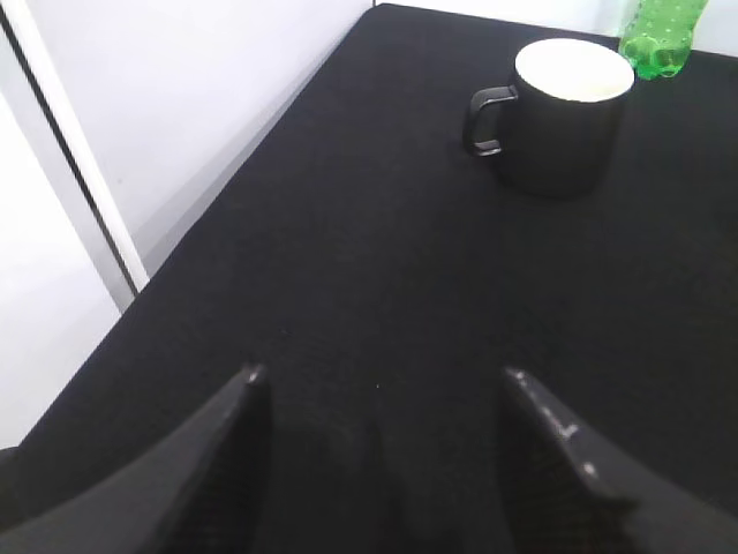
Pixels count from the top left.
farther from viewpoint the surface at <268, 233> vs the surface at <396, 331> - The surface at <268, 233>
depth separation the surface at <305, 421> to the black mug seen at <559, 110> - 7.7 cm
the surface at <579, 152> z distance from camera - 40.0 cm
estimated depth of the surface at <610, 106> - 38.0 cm
